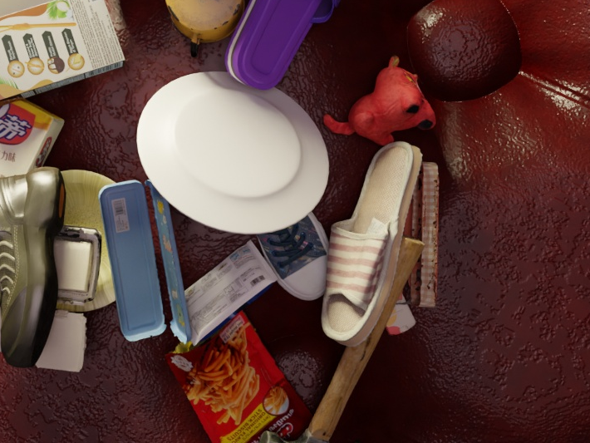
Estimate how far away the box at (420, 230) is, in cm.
96.5
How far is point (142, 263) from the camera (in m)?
0.91
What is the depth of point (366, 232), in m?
0.90
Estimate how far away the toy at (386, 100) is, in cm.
98.1
